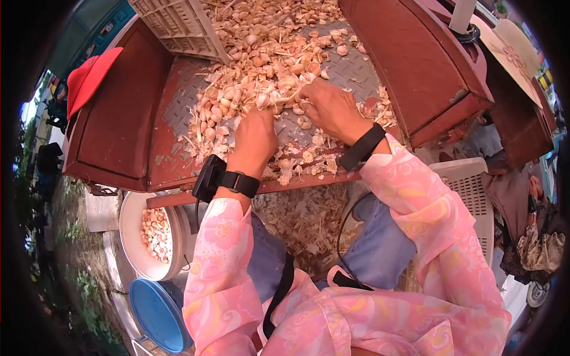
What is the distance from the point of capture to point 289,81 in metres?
0.340

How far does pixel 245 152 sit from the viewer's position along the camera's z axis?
0.247 metres

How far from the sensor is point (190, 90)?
0.405 meters

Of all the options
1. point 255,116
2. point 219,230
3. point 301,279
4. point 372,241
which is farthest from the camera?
point 301,279

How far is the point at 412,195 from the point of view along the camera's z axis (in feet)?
0.714

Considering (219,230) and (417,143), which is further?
(417,143)

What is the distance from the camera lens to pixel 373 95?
0.363m

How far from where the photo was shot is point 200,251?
20.1cm

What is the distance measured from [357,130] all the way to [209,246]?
0.823ft

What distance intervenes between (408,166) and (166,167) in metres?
0.479

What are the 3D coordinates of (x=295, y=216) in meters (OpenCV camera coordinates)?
(0.013, 0.131, 0.685)

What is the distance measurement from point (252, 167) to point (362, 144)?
0.151 metres

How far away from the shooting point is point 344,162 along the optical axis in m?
0.251

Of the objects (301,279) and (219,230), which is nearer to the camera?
(219,230)

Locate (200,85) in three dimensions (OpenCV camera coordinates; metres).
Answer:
(-0.249, -0.263, 0.403)

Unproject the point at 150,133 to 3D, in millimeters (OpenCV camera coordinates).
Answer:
(-377, -127, 368)

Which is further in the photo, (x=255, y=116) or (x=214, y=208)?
(x=255, y=116)

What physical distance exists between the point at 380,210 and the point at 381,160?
13.0 cm

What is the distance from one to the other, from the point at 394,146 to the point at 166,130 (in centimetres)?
49.9

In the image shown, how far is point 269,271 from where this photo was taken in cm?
37.6

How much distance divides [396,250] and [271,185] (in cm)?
27.0

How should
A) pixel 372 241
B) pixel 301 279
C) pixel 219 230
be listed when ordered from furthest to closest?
pixel 301 279 > pixel 372 241 > pixel 219 230

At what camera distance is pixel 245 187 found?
0.235 metres
